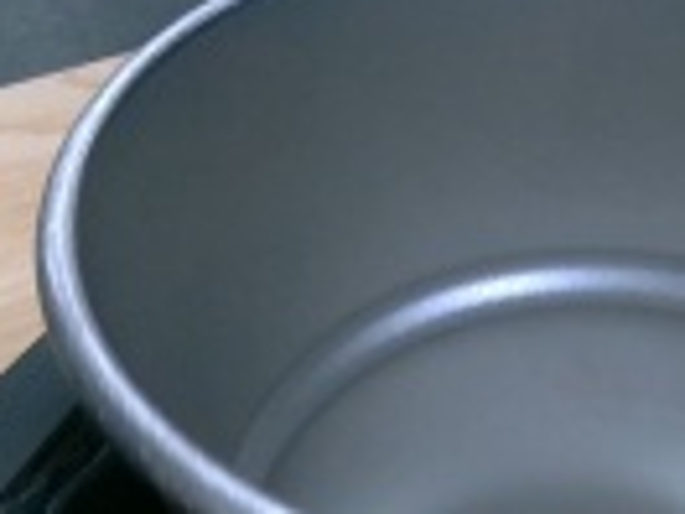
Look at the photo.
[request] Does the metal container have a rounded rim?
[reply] Yes, it does.
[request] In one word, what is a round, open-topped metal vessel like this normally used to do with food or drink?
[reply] Hold
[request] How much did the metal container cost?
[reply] Can't tell from the photo.
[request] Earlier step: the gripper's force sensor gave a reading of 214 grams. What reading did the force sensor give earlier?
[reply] 214 grams
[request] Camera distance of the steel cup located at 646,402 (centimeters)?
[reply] approx. 11.2 centimetres
